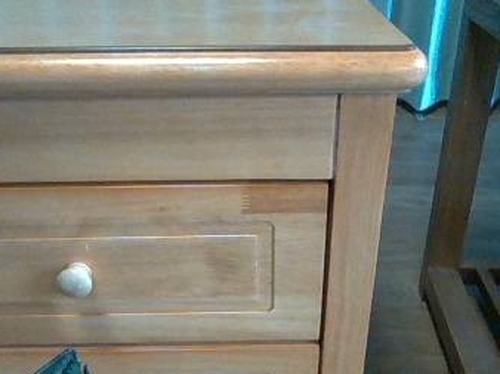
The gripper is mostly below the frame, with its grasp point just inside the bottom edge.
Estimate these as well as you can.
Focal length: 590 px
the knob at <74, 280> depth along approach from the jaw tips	27.1 cm
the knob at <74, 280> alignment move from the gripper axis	Left by 14.5 cm and down by 17.2 cm
